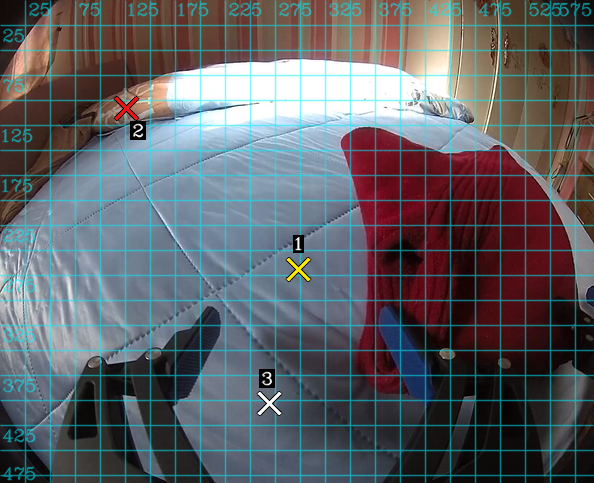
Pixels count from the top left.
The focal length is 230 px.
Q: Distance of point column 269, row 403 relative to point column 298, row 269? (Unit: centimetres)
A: The distance is about 9.8 centimeters.
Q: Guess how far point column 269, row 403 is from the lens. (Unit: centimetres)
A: I'd estimate 10.1 centimeters.
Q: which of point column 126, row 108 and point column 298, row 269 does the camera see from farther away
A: point column 126, row 108
